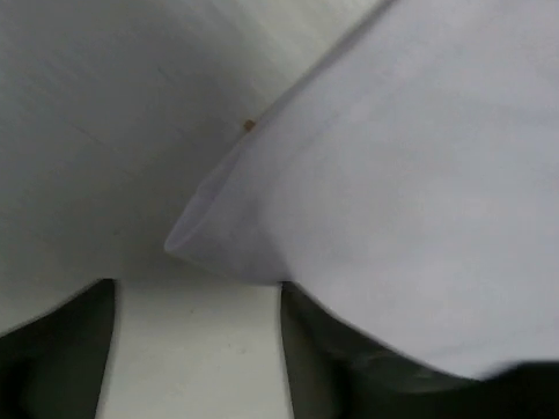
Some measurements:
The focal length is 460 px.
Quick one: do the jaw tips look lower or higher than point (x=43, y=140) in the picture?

Lower.

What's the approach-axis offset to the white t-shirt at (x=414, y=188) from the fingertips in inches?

~0.7 inches.

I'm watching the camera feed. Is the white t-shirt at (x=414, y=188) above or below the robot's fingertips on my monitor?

Above.

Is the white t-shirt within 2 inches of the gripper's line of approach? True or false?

False.

